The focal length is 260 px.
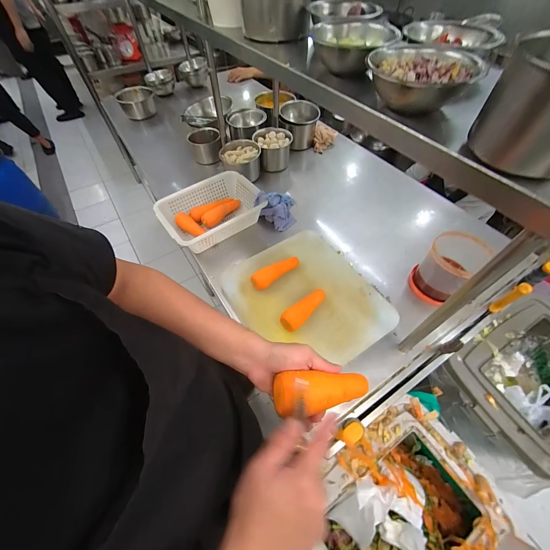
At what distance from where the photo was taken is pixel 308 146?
3.878 ft

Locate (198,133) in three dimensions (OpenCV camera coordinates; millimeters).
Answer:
(-326, -604, 1109)

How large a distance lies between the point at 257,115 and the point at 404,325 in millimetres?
1041

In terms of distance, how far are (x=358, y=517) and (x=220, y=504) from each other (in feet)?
1.570

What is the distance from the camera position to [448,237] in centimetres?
66.4

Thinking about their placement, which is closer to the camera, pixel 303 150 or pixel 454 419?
pixel 454 419

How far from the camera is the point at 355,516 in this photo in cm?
61.1

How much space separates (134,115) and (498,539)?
1.899 metres

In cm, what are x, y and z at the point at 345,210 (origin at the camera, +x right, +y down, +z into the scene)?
(24.6, -22.5, 90.9)

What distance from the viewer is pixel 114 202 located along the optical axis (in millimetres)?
2312

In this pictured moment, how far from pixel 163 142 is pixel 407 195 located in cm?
124.7

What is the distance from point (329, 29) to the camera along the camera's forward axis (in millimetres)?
486

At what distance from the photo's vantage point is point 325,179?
3.926 ft

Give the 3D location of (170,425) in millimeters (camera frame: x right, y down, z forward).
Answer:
(-88, 128, 220)

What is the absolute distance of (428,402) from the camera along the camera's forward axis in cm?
76.7

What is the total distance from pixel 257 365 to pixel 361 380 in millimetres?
150

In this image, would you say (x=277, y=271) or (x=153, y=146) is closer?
(x=277, y=271)

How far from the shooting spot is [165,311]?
377mm

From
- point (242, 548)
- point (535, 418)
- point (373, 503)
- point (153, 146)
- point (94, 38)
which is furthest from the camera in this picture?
point (94, 38)

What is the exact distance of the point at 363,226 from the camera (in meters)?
0.866

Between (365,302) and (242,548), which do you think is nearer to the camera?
(242,548)

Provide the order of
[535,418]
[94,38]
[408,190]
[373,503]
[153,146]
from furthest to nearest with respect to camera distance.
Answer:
1. [94,38]
2. [153,146]
3. [408,190]
4. [535,418]
5. [373,503]

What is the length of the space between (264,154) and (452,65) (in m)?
0.729
